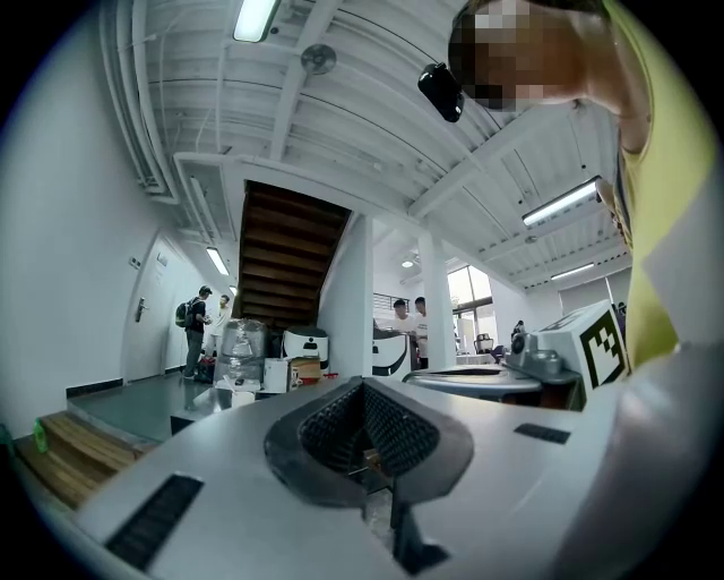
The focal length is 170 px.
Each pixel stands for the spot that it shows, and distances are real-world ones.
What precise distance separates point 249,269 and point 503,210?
150.23 inches

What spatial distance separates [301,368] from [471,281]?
762.9cm

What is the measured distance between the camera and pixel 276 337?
8.183ft

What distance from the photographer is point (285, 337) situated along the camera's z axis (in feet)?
6.576

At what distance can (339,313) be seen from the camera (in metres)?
2.169

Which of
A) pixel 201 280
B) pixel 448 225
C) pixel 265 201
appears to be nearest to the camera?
pixel 265 201

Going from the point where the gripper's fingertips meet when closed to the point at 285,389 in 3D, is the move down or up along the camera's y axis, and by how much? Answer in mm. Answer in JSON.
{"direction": "down", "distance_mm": 909}

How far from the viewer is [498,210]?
1.950m

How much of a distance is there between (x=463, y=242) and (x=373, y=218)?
5.658ft

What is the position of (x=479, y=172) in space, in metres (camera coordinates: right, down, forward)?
(1.185, -1.192, 1.314)

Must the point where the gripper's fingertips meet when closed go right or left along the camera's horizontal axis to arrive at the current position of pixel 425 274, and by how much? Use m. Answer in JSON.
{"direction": "right", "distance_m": 0.827}

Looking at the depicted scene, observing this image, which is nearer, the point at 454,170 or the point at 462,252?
the point at 454,170

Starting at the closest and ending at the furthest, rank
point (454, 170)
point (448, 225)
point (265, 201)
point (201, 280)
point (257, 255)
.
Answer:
1. point (454, 170)
2. point (265, 201)
3. point (257, 255)
4. point (448, 225)
5. point (201, 280)

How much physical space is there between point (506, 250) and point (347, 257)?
114.37 inches

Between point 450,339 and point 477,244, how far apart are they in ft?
6.868

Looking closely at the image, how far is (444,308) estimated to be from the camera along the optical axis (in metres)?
1.844

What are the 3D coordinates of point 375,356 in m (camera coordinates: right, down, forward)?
(0.133, 0.638, 1.602)

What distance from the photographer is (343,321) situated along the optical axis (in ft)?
6.699

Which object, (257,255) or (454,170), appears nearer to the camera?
(454,170)

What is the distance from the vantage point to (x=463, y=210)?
2.073 m

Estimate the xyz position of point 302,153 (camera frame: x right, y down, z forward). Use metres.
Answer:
(-0.604, -1.417, 1.428)

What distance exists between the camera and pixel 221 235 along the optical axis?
2.323m

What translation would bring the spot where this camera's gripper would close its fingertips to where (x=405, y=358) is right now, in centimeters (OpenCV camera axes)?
(47.3, 68.4, 164.8)

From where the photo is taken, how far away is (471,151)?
1258mm

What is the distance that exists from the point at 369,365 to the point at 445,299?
3.819 ft

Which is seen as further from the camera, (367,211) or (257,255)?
(257,255)

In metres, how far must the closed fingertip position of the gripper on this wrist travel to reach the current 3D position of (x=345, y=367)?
1.840
